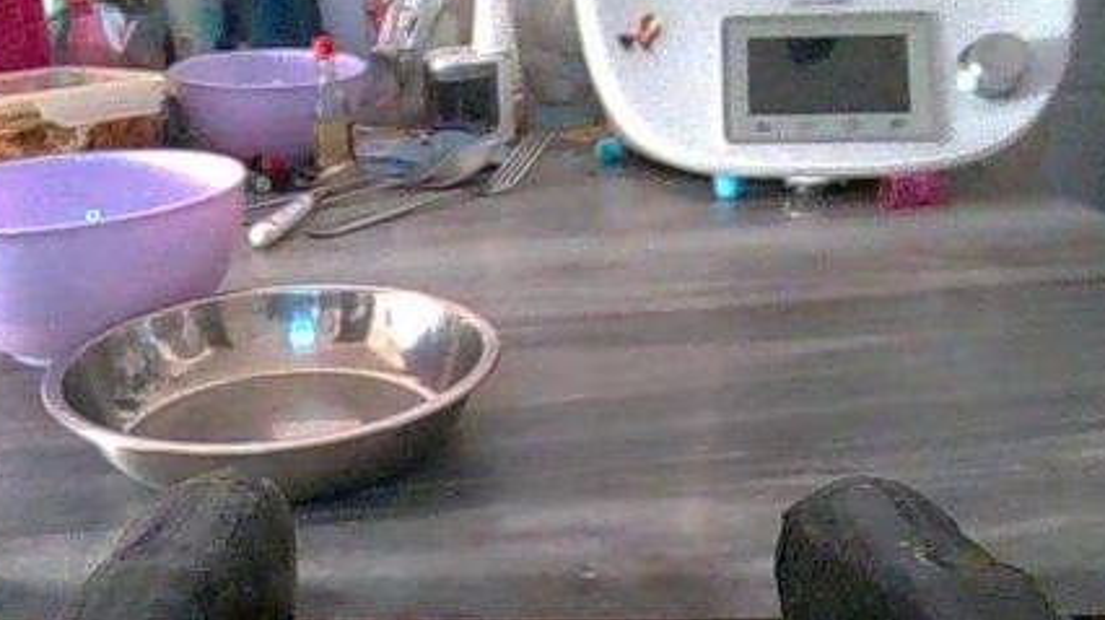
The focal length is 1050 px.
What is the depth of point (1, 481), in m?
0.33
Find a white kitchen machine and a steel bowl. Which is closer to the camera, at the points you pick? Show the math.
White kitchen machine: at (797, 16), depth ≈ 62.6 cm
Steel bowl: at (317, 387), depth ≈ 36.1 cm
Depths: 36.1 < 62.6
Answer: steel bowl
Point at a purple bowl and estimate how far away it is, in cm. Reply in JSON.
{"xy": [24, 255], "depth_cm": 35.6}
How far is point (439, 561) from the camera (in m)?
0.28
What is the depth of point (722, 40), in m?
0.63
